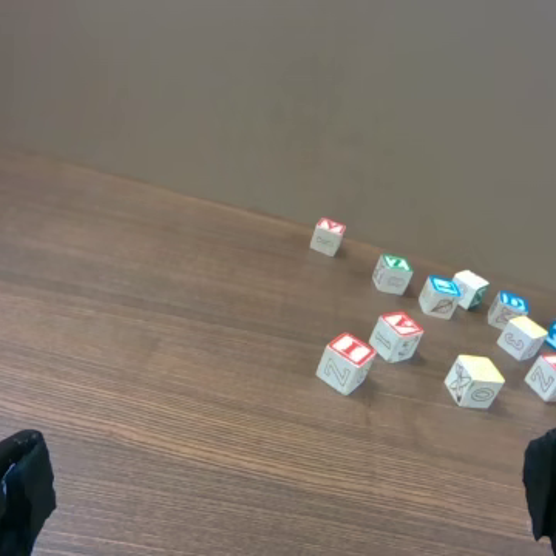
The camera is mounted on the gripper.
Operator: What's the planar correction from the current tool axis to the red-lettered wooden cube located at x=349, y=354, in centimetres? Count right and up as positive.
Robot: [+3.8, -14.2]
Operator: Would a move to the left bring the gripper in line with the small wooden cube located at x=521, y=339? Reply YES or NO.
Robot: NO.
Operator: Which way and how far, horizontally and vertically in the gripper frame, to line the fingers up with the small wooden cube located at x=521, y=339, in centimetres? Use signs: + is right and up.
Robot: [+21.6, -19.3]
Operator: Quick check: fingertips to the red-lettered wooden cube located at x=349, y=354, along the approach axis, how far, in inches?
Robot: 9.5
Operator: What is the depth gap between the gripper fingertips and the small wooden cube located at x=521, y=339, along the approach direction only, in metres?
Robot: 0.339
